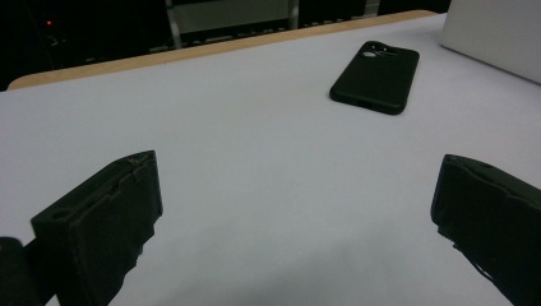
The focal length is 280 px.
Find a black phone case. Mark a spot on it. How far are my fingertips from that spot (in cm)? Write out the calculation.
Where the fingertips would meet: pixel (294, 171), depth ≈ 11.4 cm
Black phone case: pixel (373, 86), depth ≈ 30.1 cm
Ahead = object depth - fingertip depth = 30.1 - 11.4 = 18.7 cm
Right of the fingertips ≈ 10.2 cm
Down from the fingertips ≈ -8.1 cm
Straight-line distance = sqrt(ahead^2 + right^2 + down^2) = sqrt(18.7^2 + 10.2^2 + (-8.1)^2) = 22.8 cm
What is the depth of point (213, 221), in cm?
18.4
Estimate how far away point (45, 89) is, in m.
0.320
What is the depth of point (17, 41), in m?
1.062
